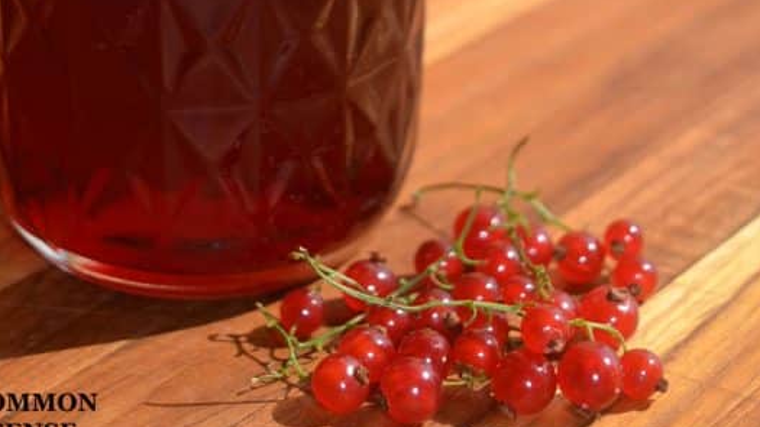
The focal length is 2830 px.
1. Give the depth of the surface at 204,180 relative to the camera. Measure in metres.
0.380 metres
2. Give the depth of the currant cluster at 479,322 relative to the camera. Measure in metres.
0.379 metres
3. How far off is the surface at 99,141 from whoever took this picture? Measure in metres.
0.378 metres
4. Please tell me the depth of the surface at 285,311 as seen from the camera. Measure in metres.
0.384 metres
